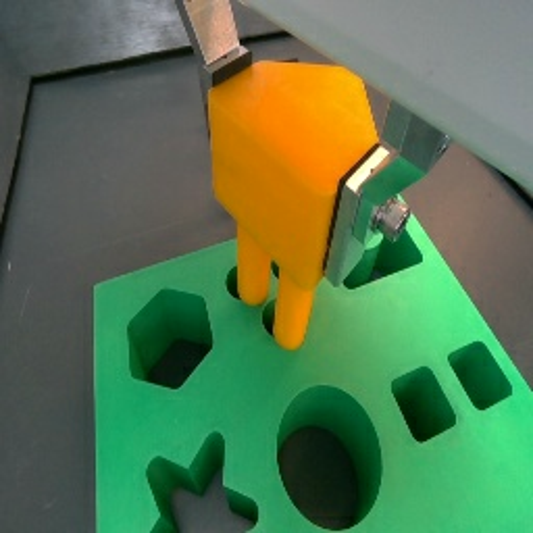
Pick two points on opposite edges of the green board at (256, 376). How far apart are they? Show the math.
True span ≈ 24.0 cm
Edges: (96, 376), (519, 376)
Span in pixels = 519 − 96 = 423 px
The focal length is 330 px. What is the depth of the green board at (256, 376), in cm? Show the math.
Depth = focal length × true span / span in pixels = 330 × 24.0 / 423 = 18.7 cm
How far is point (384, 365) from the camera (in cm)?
18.7
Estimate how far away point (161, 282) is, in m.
0.214
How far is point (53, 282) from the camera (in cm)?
27.4
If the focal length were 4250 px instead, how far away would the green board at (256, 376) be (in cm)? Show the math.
Depth = focal length × true span / span in pixels = 4250 × 24.0 / 423 = 241.1 cm
